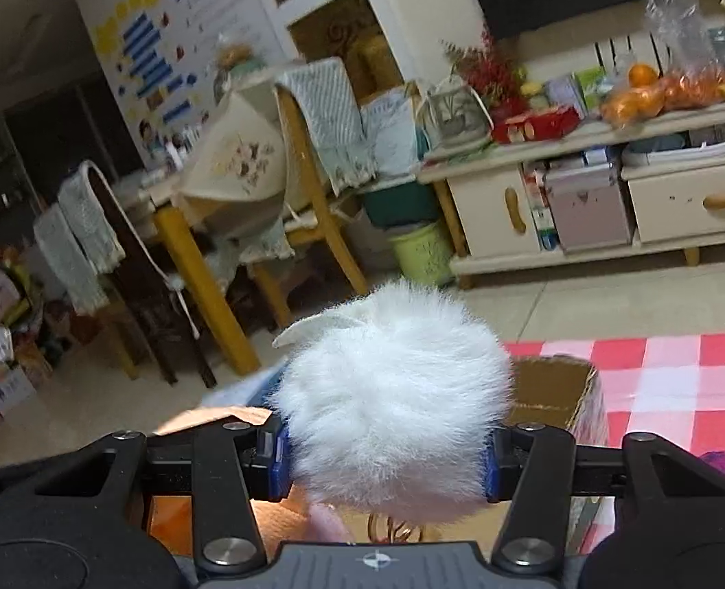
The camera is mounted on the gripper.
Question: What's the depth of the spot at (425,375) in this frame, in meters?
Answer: 0.112

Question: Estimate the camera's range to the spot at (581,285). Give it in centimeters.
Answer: 132.6

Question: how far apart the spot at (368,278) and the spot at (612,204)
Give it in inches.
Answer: 41.9

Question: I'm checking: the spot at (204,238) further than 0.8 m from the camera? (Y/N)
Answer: Y

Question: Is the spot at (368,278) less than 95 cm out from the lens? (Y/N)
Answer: N

